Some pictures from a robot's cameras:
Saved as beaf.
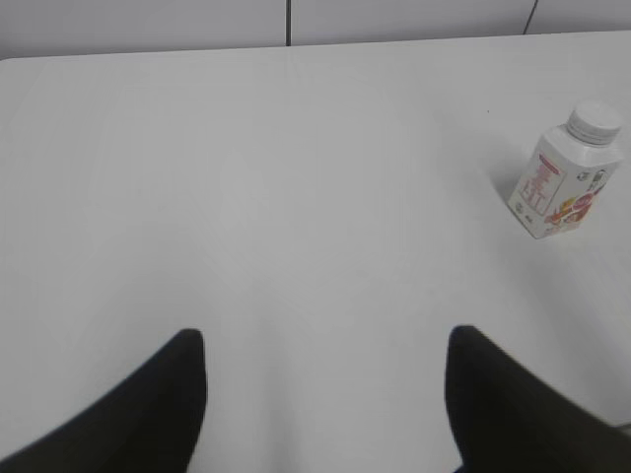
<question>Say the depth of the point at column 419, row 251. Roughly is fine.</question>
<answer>0.46m, roughly.</answer>
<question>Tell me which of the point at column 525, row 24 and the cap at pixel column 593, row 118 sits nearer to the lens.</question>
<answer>the cap at pixel column 593, row 118</answer>
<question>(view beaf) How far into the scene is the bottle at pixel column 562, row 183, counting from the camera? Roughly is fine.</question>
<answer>Roughly 0.43m.</answer>
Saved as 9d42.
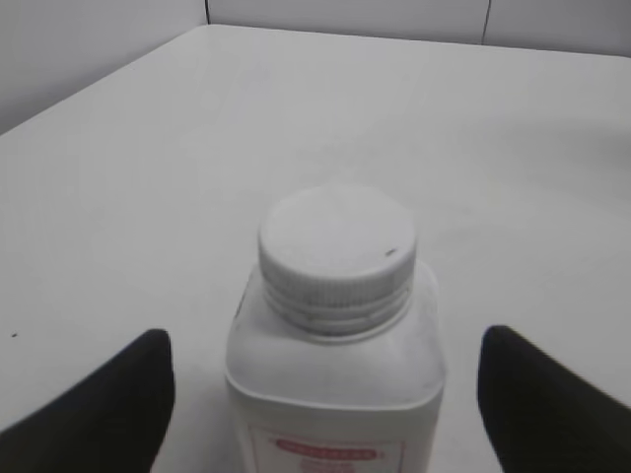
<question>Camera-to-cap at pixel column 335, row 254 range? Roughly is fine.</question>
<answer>Close to 0.11m.</answer>
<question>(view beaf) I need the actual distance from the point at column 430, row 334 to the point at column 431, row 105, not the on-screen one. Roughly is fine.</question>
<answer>Just about 0.33m.</answer>
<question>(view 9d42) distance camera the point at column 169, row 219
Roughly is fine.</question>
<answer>That's 0.32m.</answer>
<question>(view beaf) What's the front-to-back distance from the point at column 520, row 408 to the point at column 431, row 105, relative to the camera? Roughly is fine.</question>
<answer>Around 0.54m, I think.</answer>
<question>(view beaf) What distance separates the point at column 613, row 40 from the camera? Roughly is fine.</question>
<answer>I'd estimate 0.76m.</answer>
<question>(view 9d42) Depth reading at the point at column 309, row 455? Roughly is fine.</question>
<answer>That's 0.12m.</answer>
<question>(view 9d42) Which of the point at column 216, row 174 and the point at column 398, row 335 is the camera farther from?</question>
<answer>My answer is the point at column 216, row 174.</answer>
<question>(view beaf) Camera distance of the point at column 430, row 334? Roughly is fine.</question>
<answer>I'd estimate 0.40m.</answer>
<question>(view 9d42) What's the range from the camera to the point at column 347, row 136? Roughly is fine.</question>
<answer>Roughly 0.40m from the viewpoint.</answer>
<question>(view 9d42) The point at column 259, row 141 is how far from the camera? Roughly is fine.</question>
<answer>0.40m.</answer>
